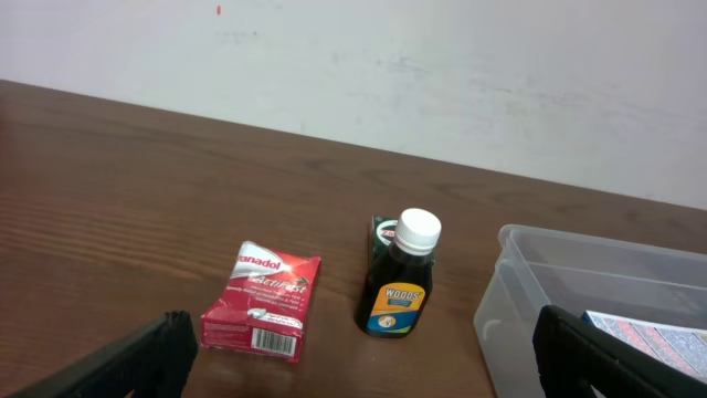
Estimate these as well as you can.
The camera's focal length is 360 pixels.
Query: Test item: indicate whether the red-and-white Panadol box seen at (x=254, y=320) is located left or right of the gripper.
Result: left
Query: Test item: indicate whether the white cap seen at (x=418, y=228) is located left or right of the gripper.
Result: right
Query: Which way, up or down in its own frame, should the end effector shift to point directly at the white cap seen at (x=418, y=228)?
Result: down
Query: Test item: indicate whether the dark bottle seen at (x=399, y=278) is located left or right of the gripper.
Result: right
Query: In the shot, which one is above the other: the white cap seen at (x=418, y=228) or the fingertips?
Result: the white cap seen at (x=418, y=228)
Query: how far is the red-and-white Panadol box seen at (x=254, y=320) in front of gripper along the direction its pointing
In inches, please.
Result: 4.5 inches
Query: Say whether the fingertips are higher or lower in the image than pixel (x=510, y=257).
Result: lower
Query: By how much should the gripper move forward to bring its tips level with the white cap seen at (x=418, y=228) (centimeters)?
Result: 14.1 centimeters
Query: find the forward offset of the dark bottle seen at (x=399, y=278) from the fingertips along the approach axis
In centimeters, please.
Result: 13.7 centimeters
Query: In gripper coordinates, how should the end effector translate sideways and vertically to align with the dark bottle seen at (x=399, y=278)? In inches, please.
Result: right 1.2 inches, down 3.6 inches
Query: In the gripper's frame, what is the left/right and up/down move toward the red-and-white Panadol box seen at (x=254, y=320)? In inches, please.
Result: left 2.7 inches, down 4.3 inches
